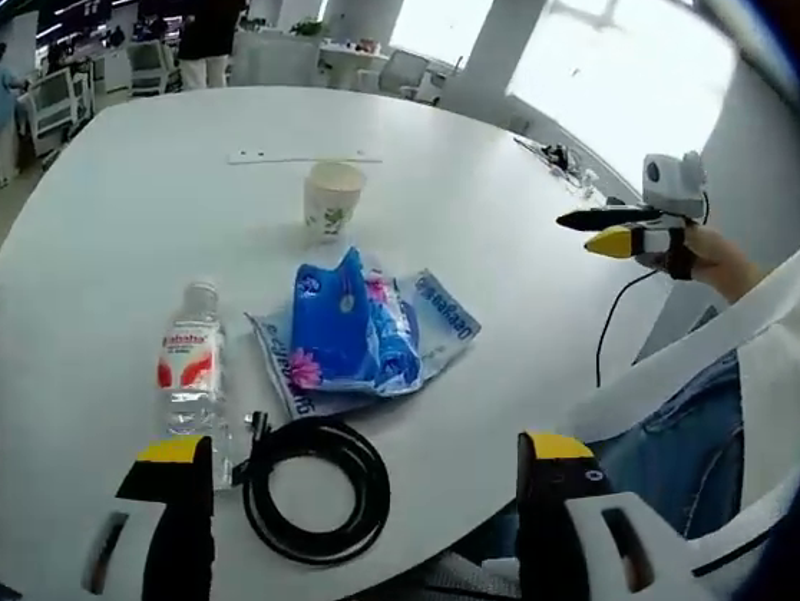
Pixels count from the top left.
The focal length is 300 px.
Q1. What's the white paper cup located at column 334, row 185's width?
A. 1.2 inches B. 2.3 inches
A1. B

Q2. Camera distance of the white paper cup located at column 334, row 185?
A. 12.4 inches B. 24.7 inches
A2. A

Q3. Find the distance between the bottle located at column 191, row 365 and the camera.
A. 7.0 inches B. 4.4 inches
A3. A

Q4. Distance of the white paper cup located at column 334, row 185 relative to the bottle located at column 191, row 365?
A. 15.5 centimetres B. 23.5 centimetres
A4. B

